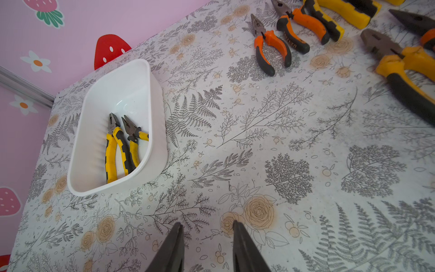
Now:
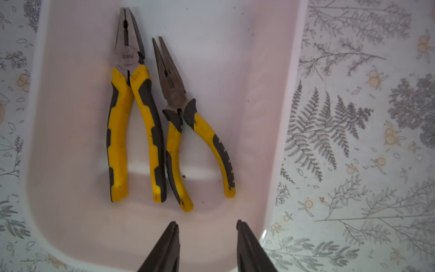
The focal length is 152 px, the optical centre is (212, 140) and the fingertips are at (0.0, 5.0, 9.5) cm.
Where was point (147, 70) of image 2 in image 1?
[119, 127]
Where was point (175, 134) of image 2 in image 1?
[132, 144]
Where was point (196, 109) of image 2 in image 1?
[141, 130]
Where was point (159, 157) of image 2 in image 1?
[126, 156]
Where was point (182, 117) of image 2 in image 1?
[135, 136]
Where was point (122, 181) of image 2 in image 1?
[112, 177]
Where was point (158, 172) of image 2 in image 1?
[126, 163]
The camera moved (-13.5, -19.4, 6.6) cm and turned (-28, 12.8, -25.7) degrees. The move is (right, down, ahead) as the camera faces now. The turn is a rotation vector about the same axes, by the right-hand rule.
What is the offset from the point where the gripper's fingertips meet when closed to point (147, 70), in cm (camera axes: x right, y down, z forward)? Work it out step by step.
Match in image 1: (119, 127)
Lens distortion: small
Without the rotation = (119, 127) rotated by (28, -12.8, 25.7) degrees = (69, -48)
Parallax in y = -48 - 70 = -118 px
Pixels from centre = -48 - 140 = -188 px
Depth = (focal length * move down - pixels from centre * move ahead) / parallax = (152 * (-19.4) - (-188) * 6.6) / (-118) = (-2948.8 - (-1240.8)) / (-118) = -1708 / (-118) = 14.5 cm
Right of the camera: about -6.2 cm
Down from the camera: about -6.3 cm
Offset = (right, down, depth) - fingertips = (-6.2, -6.3, 14.5) - (0.0, 5.0, 9.5) = (-6.2, -11.3, 5.0) cm
Between the fingers? no
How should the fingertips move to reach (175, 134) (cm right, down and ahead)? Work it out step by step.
Match in image 1: (132, 144)
Lens distortion: small
Without the rotation = (132, 144) rotated by (28, -12.8, 25.7) degrees = (89, -3)
Parallax in y = -3 - 134 = -137 px
Pixels from centre = -3 - 140 = -143 px
Depth = (focal length * move down - pixels from centre * move ahead) / parallax = (152 * (-19.4) - (-143) * 6.6) / (-137) = (-2948.8 - (-943.8)) / (-137) = -2005 / (-137) = 14.6 cm
Right of the camera = (x - centre x) * depth / focal length = (175 - 212) * 14.6 / 152 = -3.6 cm
Down from the camera = (y - centre y) * depth / focal length = (134 - 140) * 14.6 / 152 = -0.6 cm
Offset = (right, down, depth) - fingertips = (-3.6, -0.6, 14.6) - (0.0, 5.0, 9.5) = (-3.6, -5.6, 5.1) cm
Between the fingers? no
